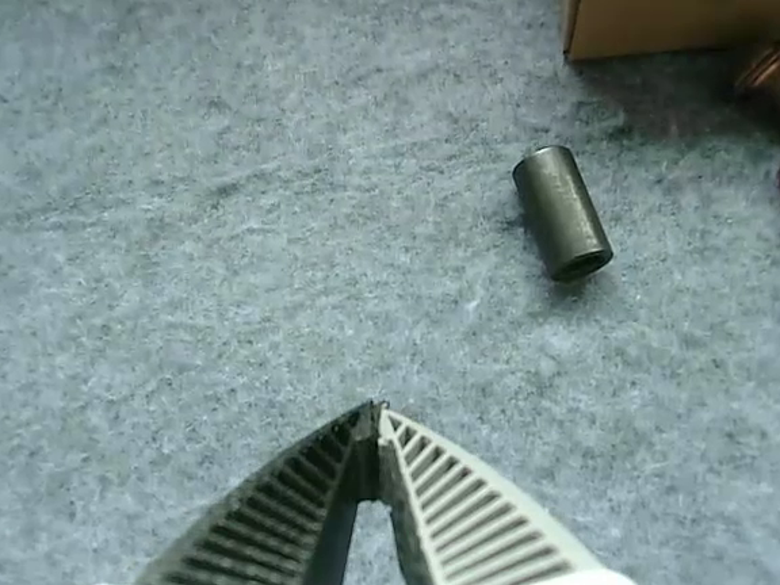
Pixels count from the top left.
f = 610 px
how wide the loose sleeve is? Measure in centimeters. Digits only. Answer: 1.8
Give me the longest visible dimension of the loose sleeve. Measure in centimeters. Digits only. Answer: 3.7
